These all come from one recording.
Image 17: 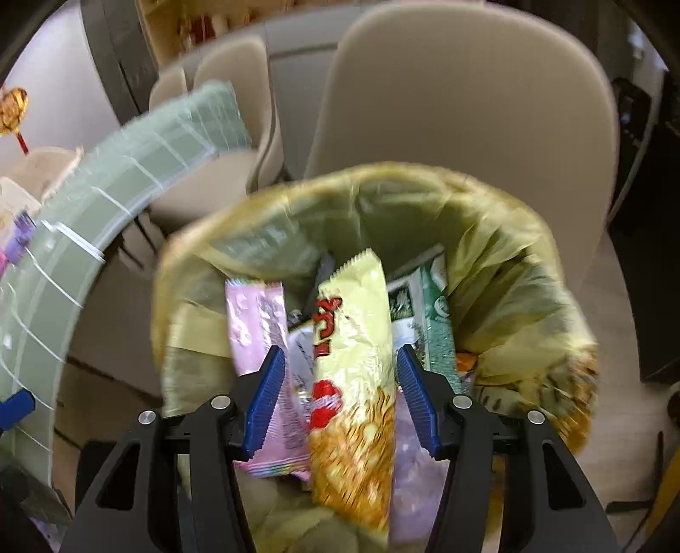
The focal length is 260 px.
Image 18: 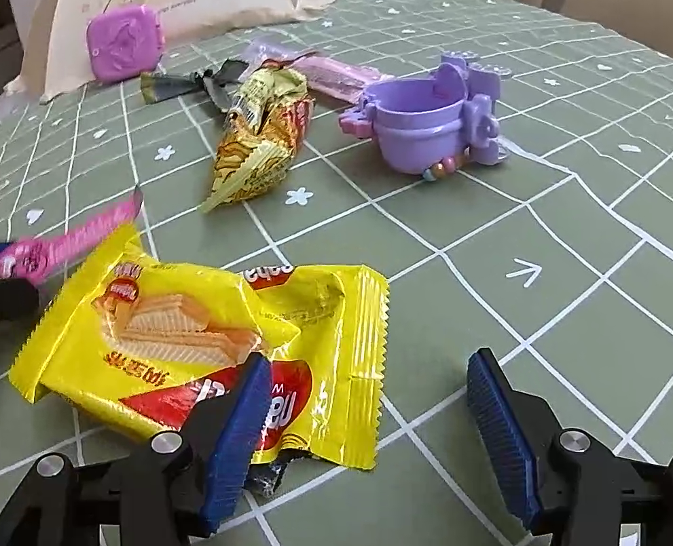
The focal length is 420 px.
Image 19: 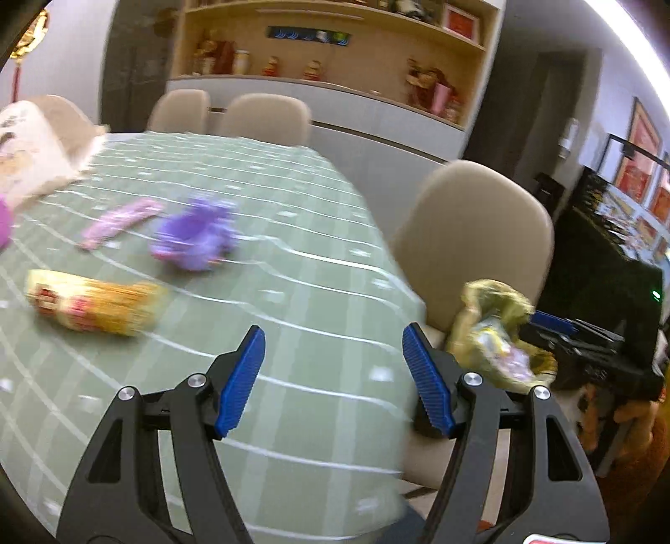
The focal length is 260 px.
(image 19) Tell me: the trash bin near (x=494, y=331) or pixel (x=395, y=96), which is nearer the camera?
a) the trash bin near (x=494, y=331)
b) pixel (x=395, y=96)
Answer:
a
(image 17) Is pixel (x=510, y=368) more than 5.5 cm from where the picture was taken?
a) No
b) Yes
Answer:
b
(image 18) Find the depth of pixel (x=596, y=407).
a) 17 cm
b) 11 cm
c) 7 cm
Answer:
b
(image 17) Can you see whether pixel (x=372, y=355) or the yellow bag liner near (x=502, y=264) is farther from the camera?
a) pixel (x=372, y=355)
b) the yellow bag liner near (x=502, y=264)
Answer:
b
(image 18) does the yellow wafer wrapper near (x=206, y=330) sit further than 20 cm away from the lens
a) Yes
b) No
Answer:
b
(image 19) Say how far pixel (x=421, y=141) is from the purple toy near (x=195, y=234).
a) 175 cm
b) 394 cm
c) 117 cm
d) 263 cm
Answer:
c
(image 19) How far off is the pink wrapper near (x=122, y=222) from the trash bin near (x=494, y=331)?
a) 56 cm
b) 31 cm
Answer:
a
